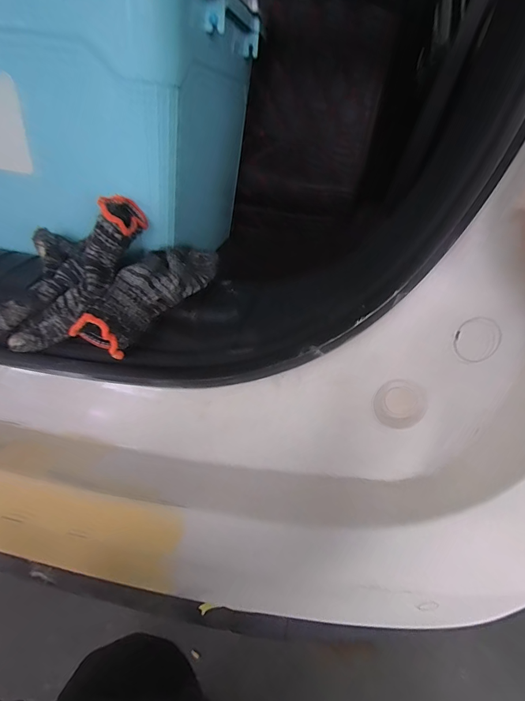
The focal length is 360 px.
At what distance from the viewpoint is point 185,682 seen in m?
0.39

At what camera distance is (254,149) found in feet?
1.83

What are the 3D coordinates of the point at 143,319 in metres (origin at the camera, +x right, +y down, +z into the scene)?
(-0.097, -0.026, 0.297)

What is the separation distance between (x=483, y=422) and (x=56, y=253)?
409 mm

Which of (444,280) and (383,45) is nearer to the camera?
(444,280)

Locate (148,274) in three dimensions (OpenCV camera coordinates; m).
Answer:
(-0.092, -0.061, 0.293)

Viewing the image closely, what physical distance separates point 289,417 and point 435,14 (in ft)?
1.79

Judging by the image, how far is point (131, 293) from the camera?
0.946ft

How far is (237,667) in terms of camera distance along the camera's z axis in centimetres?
71.1

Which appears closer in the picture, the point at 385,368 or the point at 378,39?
the point at 385,368

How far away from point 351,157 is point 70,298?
44.7 centimetres

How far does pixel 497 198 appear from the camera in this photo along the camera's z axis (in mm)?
253

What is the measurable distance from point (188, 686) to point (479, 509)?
1.165ft

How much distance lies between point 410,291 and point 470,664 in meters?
0.87

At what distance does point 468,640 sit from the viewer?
757mm

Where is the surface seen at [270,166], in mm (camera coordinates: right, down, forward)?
(13, -283, 559)

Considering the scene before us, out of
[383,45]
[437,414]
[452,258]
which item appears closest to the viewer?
[452,258]

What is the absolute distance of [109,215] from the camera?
306 millimetres

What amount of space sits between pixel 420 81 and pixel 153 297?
49.0cm

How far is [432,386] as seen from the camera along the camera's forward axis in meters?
0.29

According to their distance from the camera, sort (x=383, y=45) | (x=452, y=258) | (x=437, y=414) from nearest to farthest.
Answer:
(x=452, y=258) → (x=437, y=414) → (x=383, y=45)

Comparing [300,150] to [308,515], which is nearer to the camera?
[308,515]

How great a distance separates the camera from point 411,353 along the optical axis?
0.953 ft
